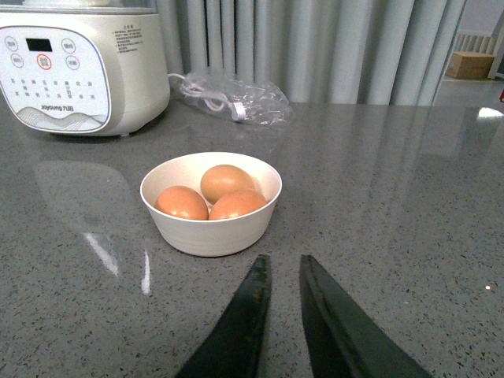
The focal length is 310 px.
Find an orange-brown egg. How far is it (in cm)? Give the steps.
Location: (179, 201)
Edge pixels: (159, 196), (207, 208)
Apparent size = sqrt((207 - 159)^2 + (208 - 196)^2) = 49 px
Actual size ≈ 4.1 cm
Depth = focal length * actual size / apparent size = 310 * 4.1 / 49 = 25.9 cm
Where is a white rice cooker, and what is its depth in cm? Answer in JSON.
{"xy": [83, 72], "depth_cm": 38.7}
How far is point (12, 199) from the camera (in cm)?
32.4
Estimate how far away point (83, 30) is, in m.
0.366
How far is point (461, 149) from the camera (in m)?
0.466
